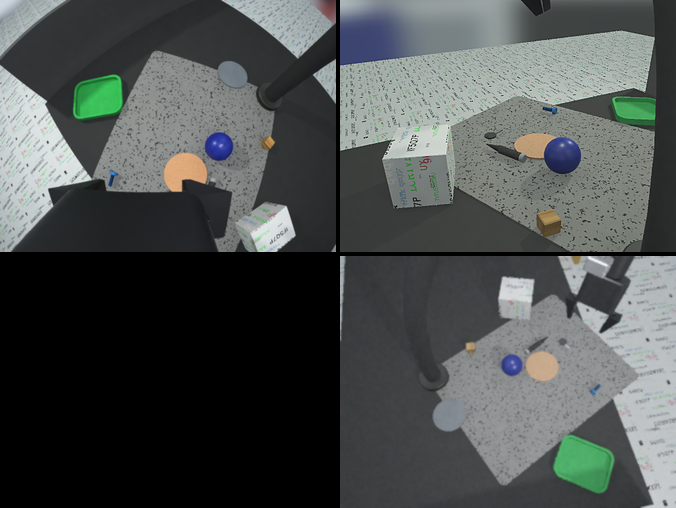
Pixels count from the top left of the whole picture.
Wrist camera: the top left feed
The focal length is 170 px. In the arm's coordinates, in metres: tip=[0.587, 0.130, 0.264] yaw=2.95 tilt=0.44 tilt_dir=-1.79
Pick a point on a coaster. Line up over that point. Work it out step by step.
Coaster: pixel (184, 171)
Where the gripper would land: (157, 179)
Offset right in the picture ≈ 0.064 m
Offset up in the picture ≈ 0.017 m
Picture right, in the arm's axes = (cos(yaw), sin(yaw)) = (cos(2.95), sin(2.95)) = (-0.982, 0.190)
Picture up, in the arm's axes = (-sin(yaw), cos(yaw)) = (-0.190, -0.982)
Move = offset right · picture right + offset up · picture up = 0.064 · (-0.982, 0.190) + 0.017 · (-0.190, -0.982) = (-0.066, -0.005) m
Goal = tip + move = (0.587, 0.130) + (-0.066, -0.005) = (0.521, 0.125) m
Distance to move = √((-0.066)² + (-0.005)²) = 0.066 m
Lined up to begin with (within 0.02 m)? 0.066 ≥ 0.02, so no
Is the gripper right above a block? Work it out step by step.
Block: pixel (267, 143)
Where the gripper would land: (157, 179)
Offset right in the picture ≈ 0.288 m
Offset up in the picture ≈ 0.071 m
Picture right, in the arm's axes = (cos(yaw), sin(yaw)) = (cos(2.95), sin(2.95)) = (-0.982, 0.190)
Picture up, in the arm's axes = (-sin(yaw), cos(yaw)) = (-0.190, -0.982)
Move = offset right · picture right + offset up · picture up = 0.288 · (-0.982, 0.190) + 0.071 · (-0.190, -0.982) = (-0.296, -0.015) m
Goal = tip + move = (0.587, 0.130) + (-0.296, -0.015) = (0.291, 0.115) m
Distance to move = √((-0.296)² + (-0.015)²) = 0.296 m
Lined up (within 0.02 m)? 0.296 ≥ 0.02, so no
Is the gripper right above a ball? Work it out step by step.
Ball: pixel (219, 146)
Where the gripper would land: (157, 179)
Offset right in the picture ≈ 0.134 m
Offset up in the picture ≈ 0.064 m
Picture right, in the arm's axes = (cos(yaw), sin(yaw)) = (cos(2.95), sin(2.95)) = (-0.982, 0.190)
Picture up, in the arm's axes = (-sin(yaw), cos(yaw)) = (-0.190, -0.982)
Move = offset right · picture right + offset up · picture up = 0.134 · (-0.982, 0.190) + 0.064 · (-0.190, -0.982) = (-0.144, -0.037) m
Goal = tip + move = (0.587, 0.130) + (-0.144, -0.037) = (0.443, 0.093) m
Distance to move = √((-0.144)² + (-0.037)²) = 0.149 m
Lined up (within 0.02 m)? 0.149 ≥ 0.02, so no
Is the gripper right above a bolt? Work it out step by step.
Bolt: pixel (112, 178)
Where the gripper would land: (157, 179)
Offset right in the picture ≈ -0.108 m
Offset up in the picture ≈ 0.000 m
Picture right, in the arm's axes = (cos(yaw), sin(yaw)) = (cos(2.95), sin(2.95)) = (-0.982, 0.190)
Picture up, in the arm's axes = (-sin(yaw), cos(yaw)) = (-0.190, -0.982)
Move = offset right · picture right + offset up · picture up = -0.108 · (-0.982, 0.190) + 0.000 · (-0.190, -0.982) = (0.106, -0.021) m
Goal = tip + move = (0.587, 0.130) + (0.106, -0.021) = (0.693, 0.109) m
Distance to move = √(0.106² + (-0.021)²) = 0.108 m
Lined up (within 0.02 m)? 0.108 ≥ 0.02, so no
